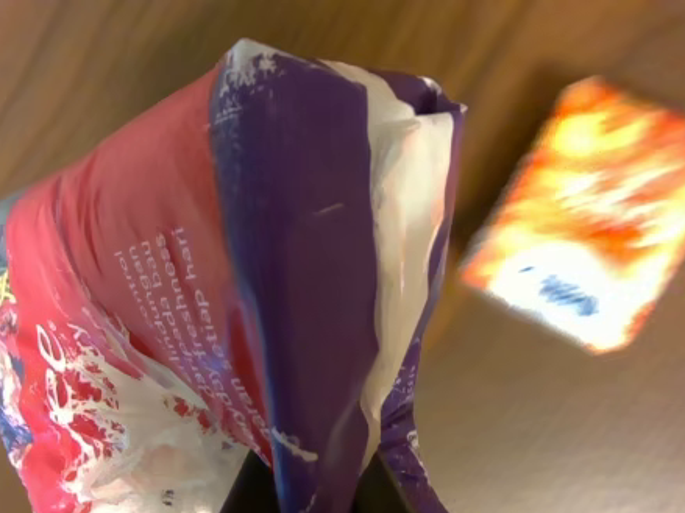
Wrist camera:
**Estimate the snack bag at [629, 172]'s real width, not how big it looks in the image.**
Somewhere near 2.2 inches.

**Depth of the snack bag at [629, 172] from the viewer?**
About 6.2 inches.

